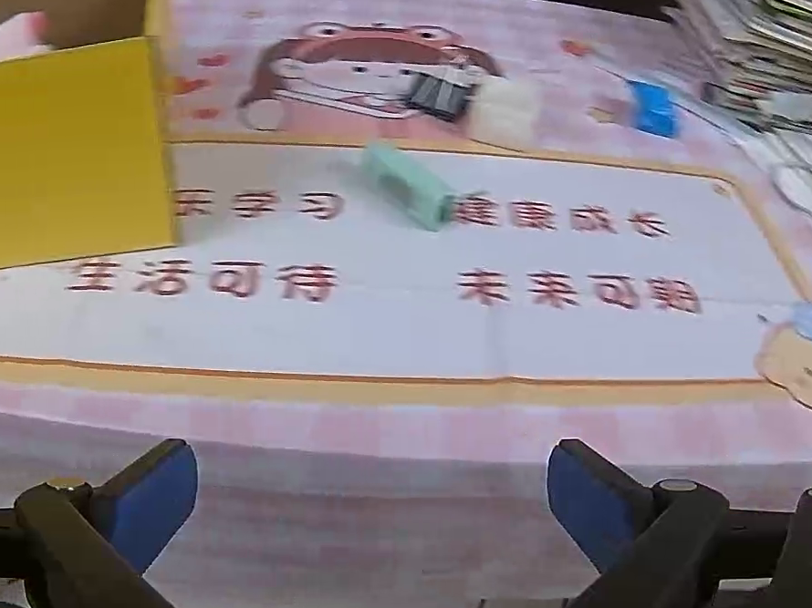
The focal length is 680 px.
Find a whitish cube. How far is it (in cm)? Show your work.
Pixel: (507, 112)
Opposite edges: (470, 106), (538, 118)
Size in pixels = √((538 − 470)² + (118 − 106)²) = 69 px
Physical size ≈ 4.7 cm
Distance = focal length × physical size / size in pixels = 680 × 4.7 / 69 = 46.3 cm
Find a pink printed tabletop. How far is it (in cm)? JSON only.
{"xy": [484, 322], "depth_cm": 33.5}
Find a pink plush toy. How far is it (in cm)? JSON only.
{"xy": [5, 39], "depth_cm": 38.7}
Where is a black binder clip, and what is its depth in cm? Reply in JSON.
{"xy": [439, 94], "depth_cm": 47.9}
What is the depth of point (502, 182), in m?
0.427
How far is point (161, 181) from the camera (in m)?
0.328
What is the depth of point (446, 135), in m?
0.464
